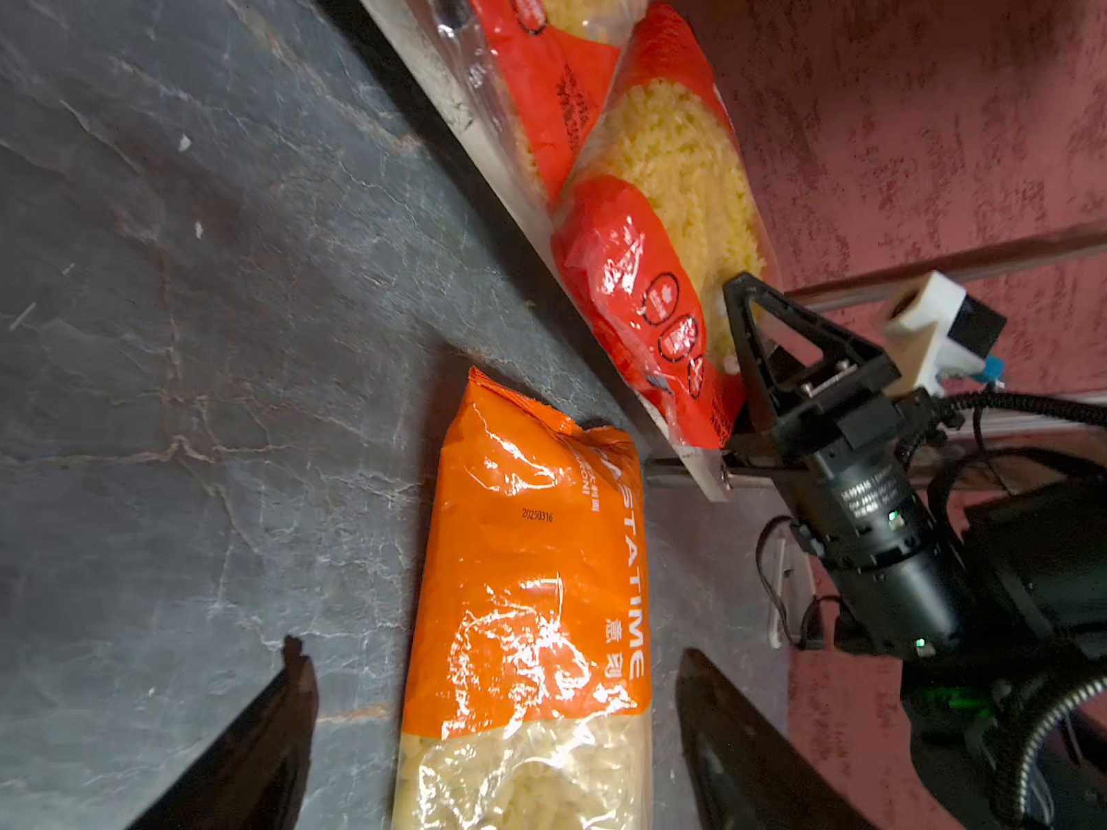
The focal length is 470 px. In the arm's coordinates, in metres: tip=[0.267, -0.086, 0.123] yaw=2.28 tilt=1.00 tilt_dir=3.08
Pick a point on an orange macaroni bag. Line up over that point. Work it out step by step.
Orange macaroni bag: pixel (526, 687)
Going straight down, the gripper lands at: (257, 604)
Error right in the picture ≈ 0.109 m
Error up in the picture ≈ -0.045 m
Picture right, in the arm's axes = (cos(yaw), sin(yaw)) = (cos(2.28), sin(2.28)) = (-0.651, 0.759)
Picture up, in the arm's axes = (-sin(yaw), cos(yaw)) = (-0.759, -0.651)
Move = error right * picture right + error up * picture up = 0.109 * (-0.651, 0.759) + (-0.045) * (-0.759, -0.651) = (-0.037, 0.112) m
Target = tip + move = (0.267, -0.086) + (-0.037, 0.112) = (0.230, 0.026) m
Length of the move = sqrt((-0.037)^2 + 0.112^2) = 0.118 m
Lined up before the move (within 0.02 m)? 0.118 >= 0.02, so no
